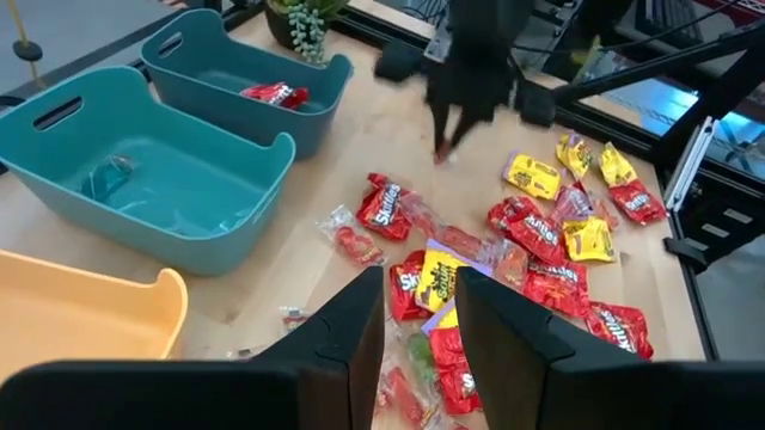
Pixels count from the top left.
The candy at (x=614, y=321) sits, compared with the yellow bin at (x=78, y=314), to the right in the photo.
direction to move the candy to reach the teal bin at (x=184, y=180), left or right: left
Vertical direction in the photo, the teal bin at (x=184, y=180) to the candy: down.
